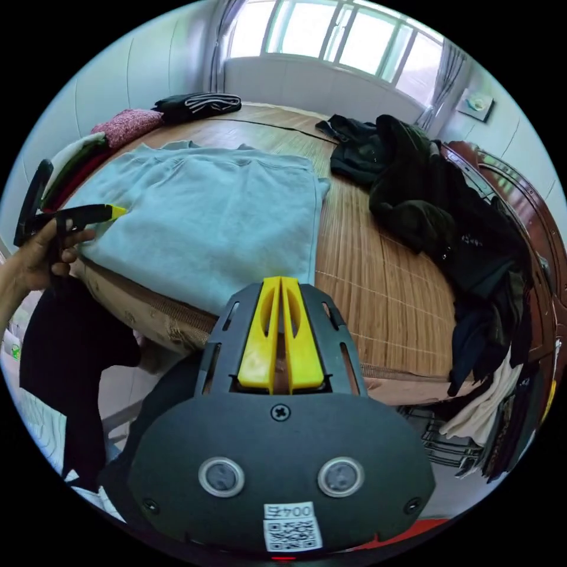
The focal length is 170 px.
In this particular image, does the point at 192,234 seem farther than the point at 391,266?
No

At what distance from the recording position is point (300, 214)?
0.609 feet

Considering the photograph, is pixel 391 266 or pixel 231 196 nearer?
pixel 231 196

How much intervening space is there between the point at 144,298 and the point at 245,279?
5.00 inches

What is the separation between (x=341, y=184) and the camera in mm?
310

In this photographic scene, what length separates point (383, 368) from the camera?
154 mm

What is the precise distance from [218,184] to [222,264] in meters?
0.134

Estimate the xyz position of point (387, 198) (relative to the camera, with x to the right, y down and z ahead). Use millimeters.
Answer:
(207, -180, 265)

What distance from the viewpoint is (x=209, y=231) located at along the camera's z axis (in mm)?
149

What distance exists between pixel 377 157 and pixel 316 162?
0.206m

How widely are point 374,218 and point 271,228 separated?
0.232 metres

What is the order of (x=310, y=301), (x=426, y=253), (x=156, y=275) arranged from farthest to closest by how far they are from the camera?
(x=426, y=253), (x=156, y=275), (x=310, y=301)

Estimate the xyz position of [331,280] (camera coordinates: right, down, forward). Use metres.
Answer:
(0.056, -0.009, 0.192)

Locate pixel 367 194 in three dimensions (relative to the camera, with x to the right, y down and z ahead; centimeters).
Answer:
(19.0, -21.7, 31.7)

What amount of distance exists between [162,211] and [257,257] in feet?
0.443

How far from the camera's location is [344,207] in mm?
269

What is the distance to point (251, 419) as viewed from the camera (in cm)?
4.2

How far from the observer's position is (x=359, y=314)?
18.0 centimetres

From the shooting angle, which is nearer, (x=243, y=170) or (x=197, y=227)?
(x=197, y=227)

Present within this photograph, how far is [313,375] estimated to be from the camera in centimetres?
6.1

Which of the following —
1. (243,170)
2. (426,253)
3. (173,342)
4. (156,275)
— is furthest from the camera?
(426,253)

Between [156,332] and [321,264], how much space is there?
227 millimetres

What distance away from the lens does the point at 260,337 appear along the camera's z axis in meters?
0.076
